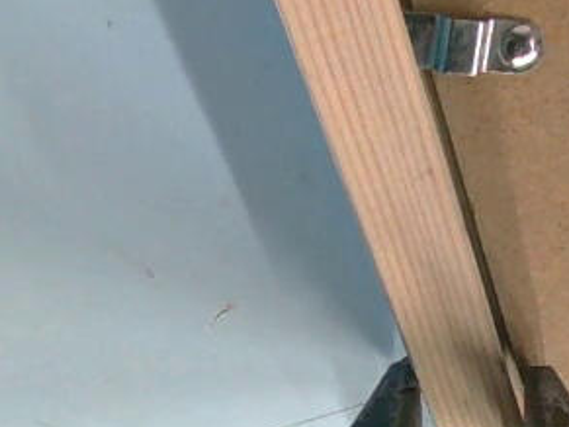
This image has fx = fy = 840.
Q1. For the spot at <38, 343> and the spot at <446, 8>, which is farther from the camera?
A: the spot at <38, 343>
B: the spot at <446, 8>
A1. A

Q2. Check whether the distance from the camera to the spot at <294, 212> is below 10 centimeters.
A: Yes
B: No
A2. B

Q3. I want to know how far the metal clip at <476, 44> is from the camera.
A: 12.3 centimeters
B: 6.2 centimeters
A3. A

Q4. So which is further, the spot at <513, 8> or the spot at <159, 416>?
A: the spot at <159, 416>
B: the spot at <513, 8>
A4. A

Q5. Camera-to-spot at <497, 40> range?
A: 12.3 centimeters
B: 8.0 centimeters
A5. A

